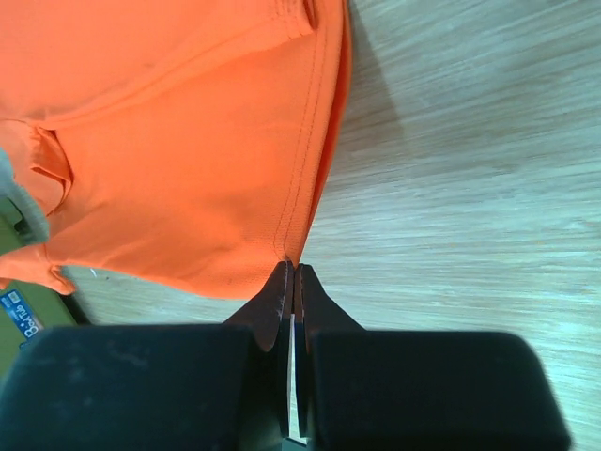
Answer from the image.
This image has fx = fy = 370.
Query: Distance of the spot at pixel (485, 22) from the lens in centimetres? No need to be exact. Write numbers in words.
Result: Fourteen centimetres
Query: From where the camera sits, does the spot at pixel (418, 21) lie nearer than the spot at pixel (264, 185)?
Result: Yes
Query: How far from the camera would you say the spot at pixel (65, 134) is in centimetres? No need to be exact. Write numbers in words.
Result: Forty-one centimetres
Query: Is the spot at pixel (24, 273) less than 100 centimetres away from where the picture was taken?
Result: Yes
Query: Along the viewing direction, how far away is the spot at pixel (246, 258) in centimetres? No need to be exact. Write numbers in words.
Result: Twenty-seven centimetres
